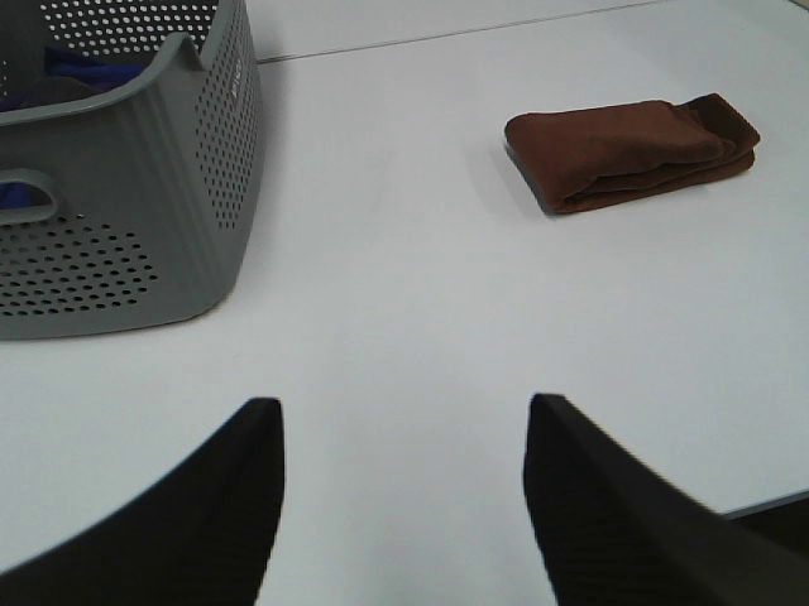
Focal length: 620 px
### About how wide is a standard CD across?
A standard CD is about 12 centimetres across.

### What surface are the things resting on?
They are resting on a smooth white tabletop.

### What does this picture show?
A dark gripper's two fingers reach over a white table that holds a grey perforated basket with dark blue cloth in it and a folded brown cloth.

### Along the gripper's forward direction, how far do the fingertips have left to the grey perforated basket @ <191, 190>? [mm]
280

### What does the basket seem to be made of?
Grey plastic

